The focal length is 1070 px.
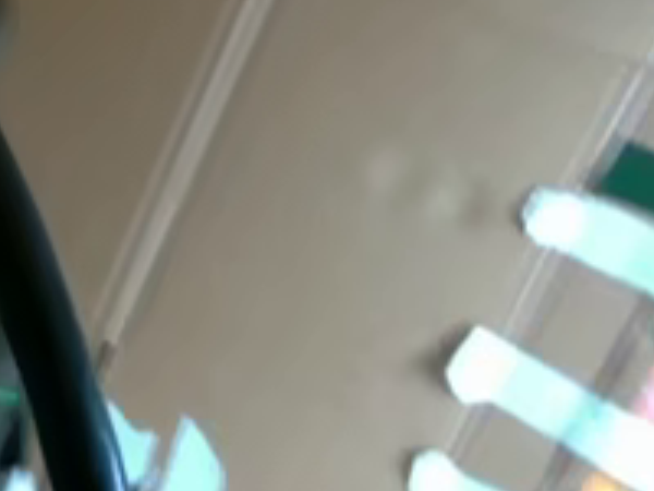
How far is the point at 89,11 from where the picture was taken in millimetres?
810

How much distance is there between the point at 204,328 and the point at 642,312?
13.88 inches

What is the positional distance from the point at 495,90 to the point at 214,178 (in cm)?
22.9

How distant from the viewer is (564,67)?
2.818 feet

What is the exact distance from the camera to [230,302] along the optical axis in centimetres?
88.4

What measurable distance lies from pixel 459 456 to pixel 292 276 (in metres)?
0.211

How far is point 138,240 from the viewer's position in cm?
86.3

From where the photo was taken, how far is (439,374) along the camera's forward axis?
3.012 ft

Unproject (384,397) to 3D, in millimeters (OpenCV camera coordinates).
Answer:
(43, 125, 919)

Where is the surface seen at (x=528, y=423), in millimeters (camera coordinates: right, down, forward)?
(160, 146, 937)

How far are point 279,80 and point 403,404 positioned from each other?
291mm

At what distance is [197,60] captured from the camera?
0.828 m

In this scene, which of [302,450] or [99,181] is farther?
[302,450]

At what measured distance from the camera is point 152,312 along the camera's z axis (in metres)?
0.880

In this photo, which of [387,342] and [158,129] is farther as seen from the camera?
[387,342]

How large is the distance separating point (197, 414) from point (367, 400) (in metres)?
0.142

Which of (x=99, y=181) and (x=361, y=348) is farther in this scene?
(x=361, y=348)

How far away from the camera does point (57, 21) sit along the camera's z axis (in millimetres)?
809

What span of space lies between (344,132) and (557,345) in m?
0.248

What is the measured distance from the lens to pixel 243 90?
0.838 meters

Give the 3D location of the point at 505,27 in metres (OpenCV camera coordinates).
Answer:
(0.133, -0.168, 0.845)
